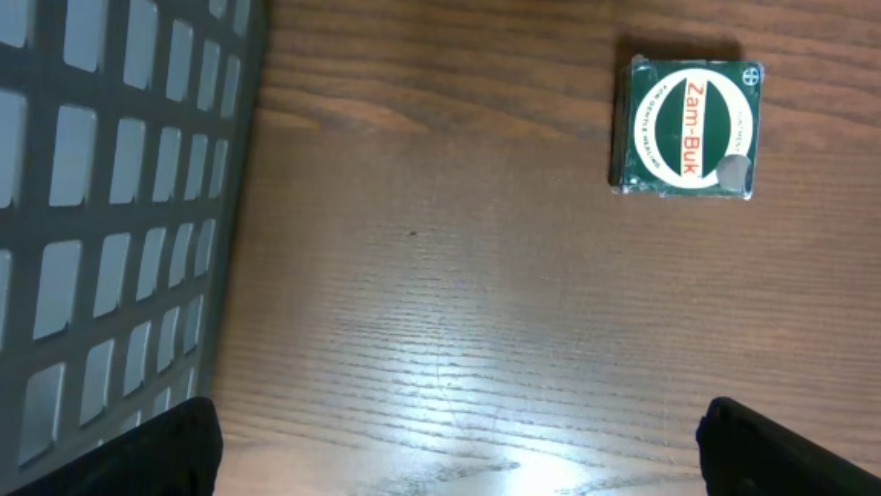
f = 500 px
range to the green Zam-Buk tin at 687,121 from gripper tips (mm) = 200
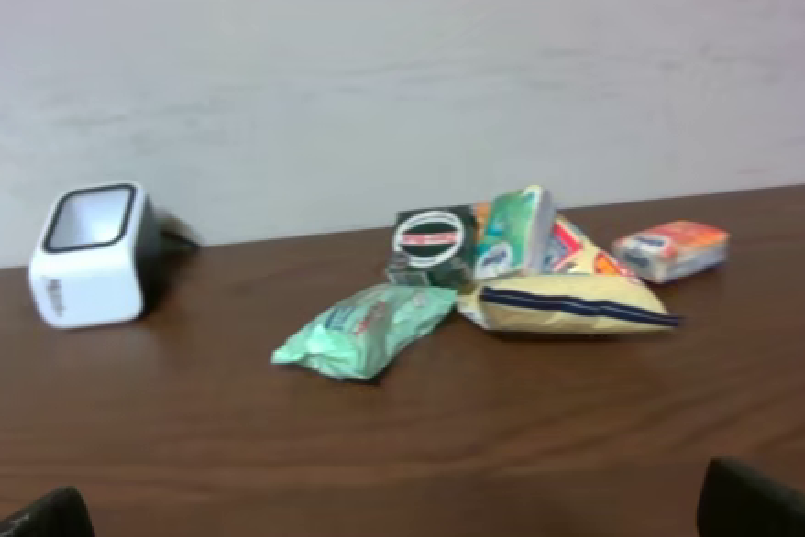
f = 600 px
range to the blue-green packet at 351,341 from gripper tips (mm) = 292
